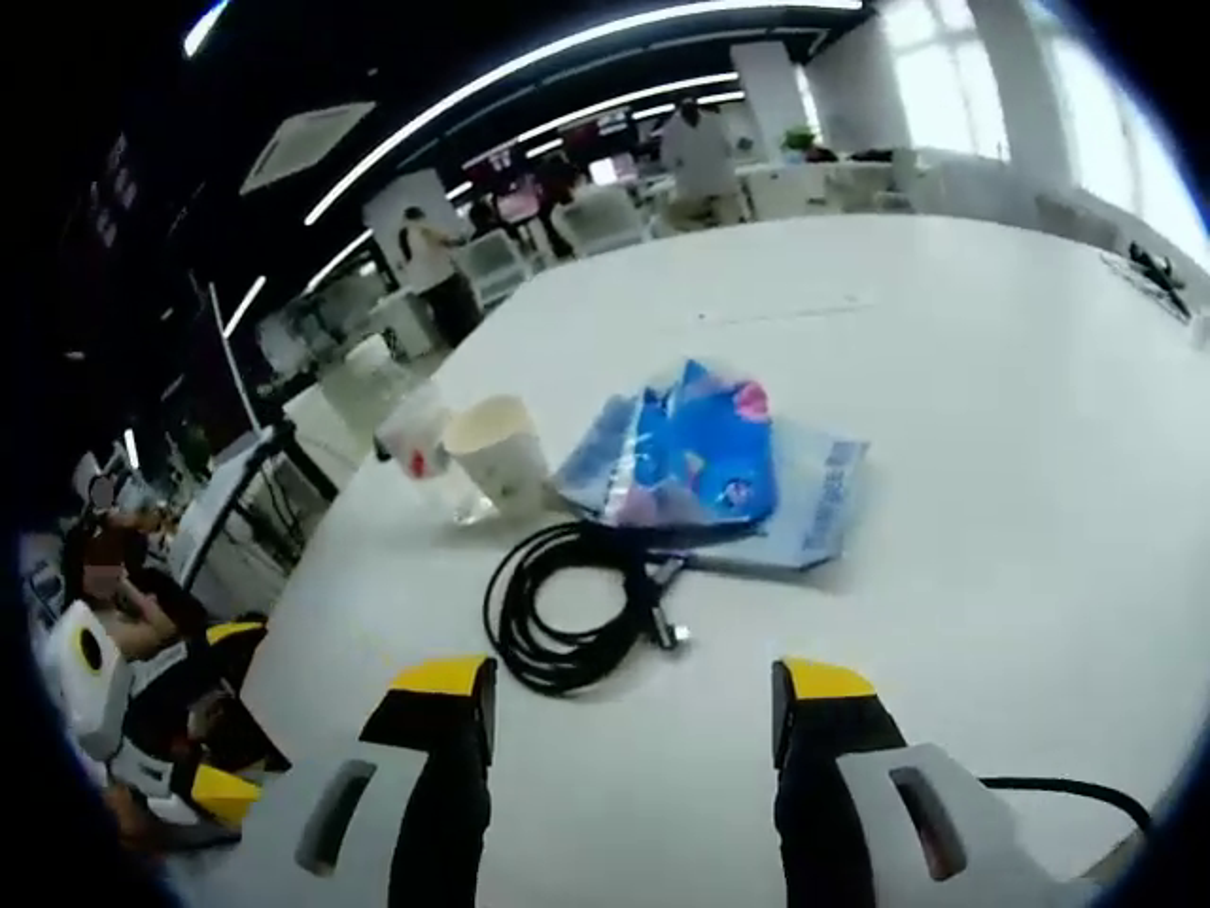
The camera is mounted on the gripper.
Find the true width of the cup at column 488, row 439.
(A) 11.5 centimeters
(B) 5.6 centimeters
(B)
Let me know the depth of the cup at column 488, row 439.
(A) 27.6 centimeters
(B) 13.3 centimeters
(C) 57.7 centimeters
(A)
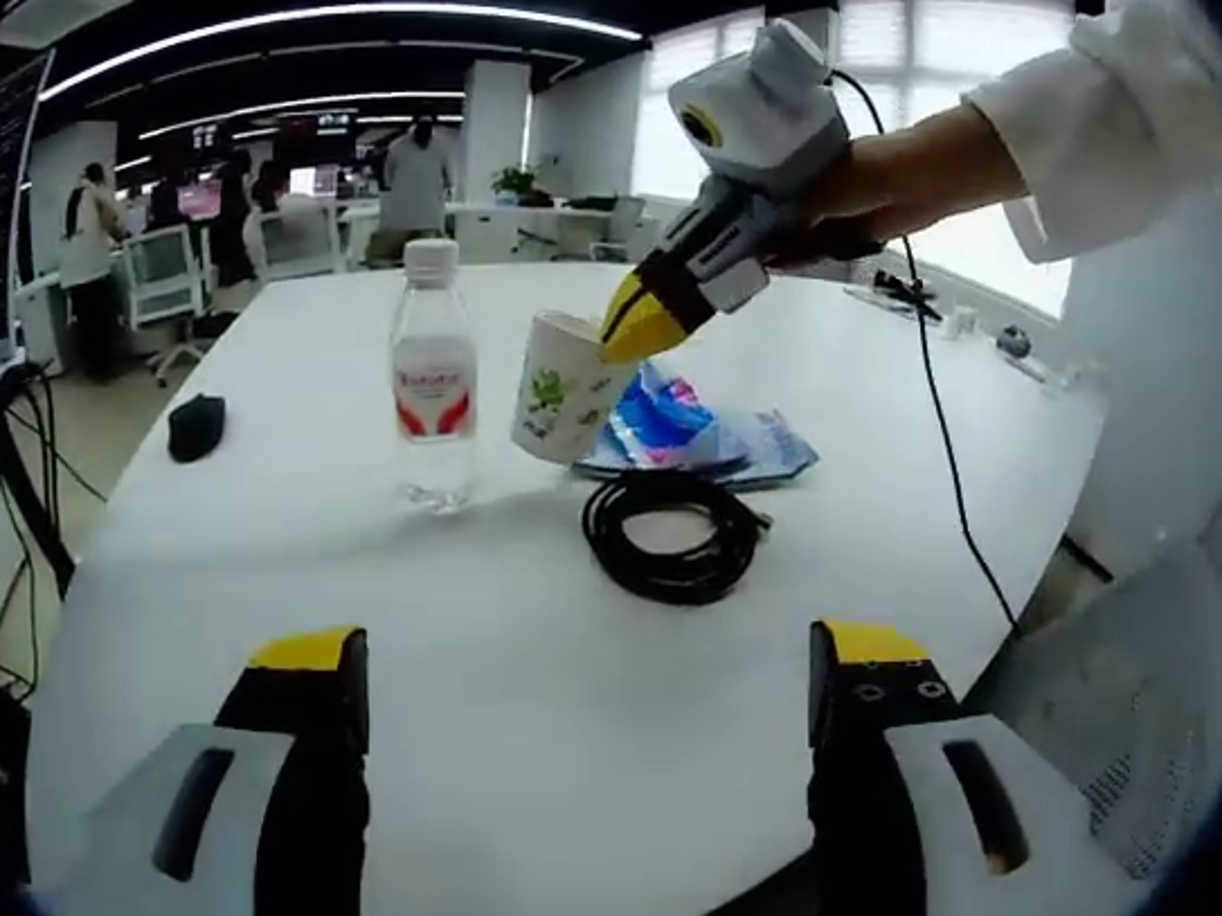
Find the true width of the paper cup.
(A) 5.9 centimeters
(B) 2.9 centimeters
(A)
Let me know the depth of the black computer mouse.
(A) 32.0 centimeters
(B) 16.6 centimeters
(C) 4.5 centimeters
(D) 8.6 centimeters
(A)
